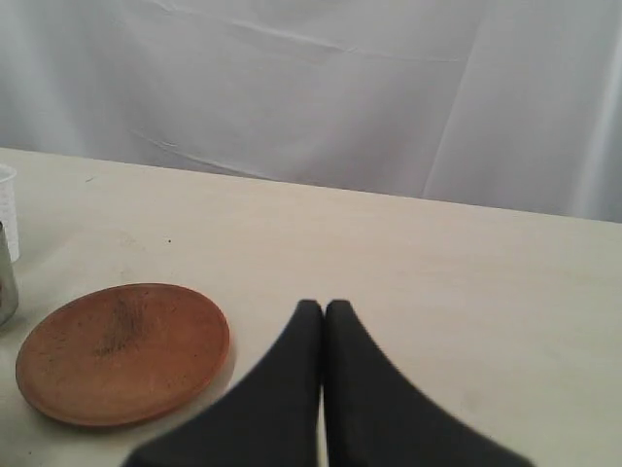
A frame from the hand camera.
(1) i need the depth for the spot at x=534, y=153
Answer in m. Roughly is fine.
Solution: 0.86 m
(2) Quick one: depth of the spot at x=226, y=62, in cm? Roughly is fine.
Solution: 87 cm
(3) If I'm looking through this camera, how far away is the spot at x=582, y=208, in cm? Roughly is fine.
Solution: 88 cm
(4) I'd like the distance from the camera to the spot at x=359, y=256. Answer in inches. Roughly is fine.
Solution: 22 in
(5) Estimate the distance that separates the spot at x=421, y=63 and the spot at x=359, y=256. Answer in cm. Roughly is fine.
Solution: 44 cm
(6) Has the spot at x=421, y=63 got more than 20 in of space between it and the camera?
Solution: yes
